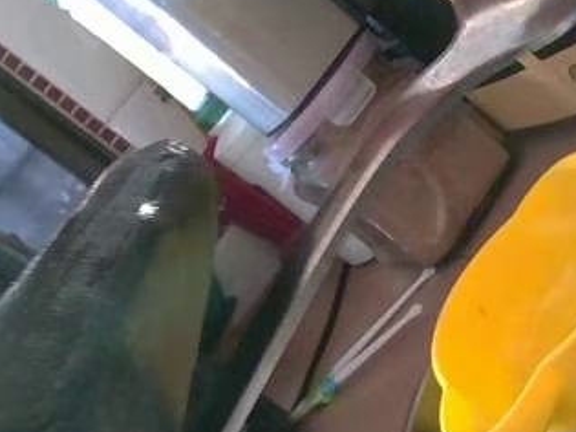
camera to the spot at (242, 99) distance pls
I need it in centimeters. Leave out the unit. 51.8
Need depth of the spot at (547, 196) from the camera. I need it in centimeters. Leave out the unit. 31.6
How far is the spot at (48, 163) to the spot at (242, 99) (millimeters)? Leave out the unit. 618
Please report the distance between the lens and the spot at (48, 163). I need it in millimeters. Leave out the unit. 1059
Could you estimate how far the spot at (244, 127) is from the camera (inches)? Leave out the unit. 23.3
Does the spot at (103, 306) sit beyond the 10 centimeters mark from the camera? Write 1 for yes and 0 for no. 0
